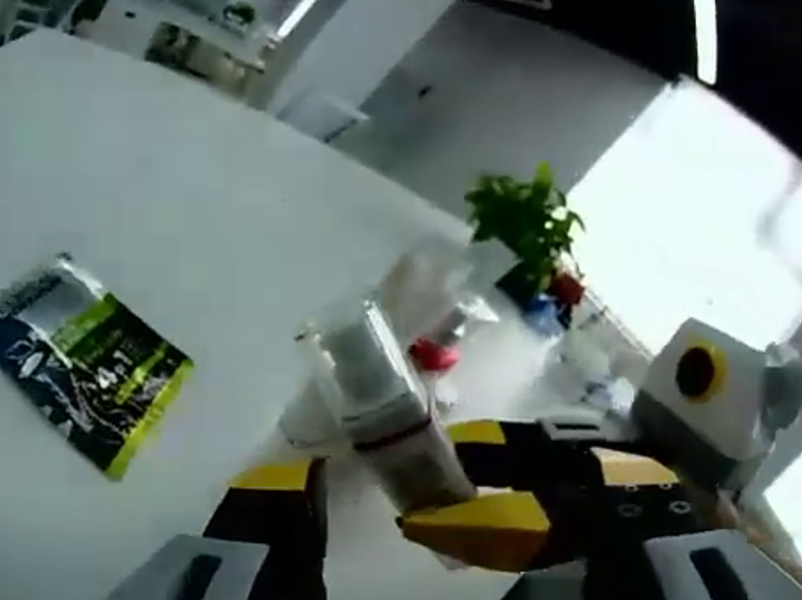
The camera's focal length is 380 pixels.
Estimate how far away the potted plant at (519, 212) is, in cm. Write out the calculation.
True size ≈ 34.2 cm
Edge pixels: (500, 175), (554, 279)
Size in the image = √((554 - 500)² + (279 - 175)²) = 117 px
Depth = focal length · true size / size in the image = 380 · 34.2 / 117 = 111.1 cm
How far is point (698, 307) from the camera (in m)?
1.98
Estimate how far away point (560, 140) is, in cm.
251.1
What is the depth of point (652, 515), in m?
0.07
